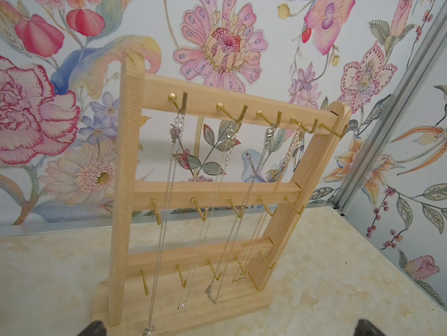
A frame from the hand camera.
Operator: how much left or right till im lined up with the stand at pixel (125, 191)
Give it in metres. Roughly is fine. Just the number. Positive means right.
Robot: -0.09
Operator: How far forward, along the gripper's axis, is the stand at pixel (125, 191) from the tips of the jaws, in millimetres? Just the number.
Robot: 122
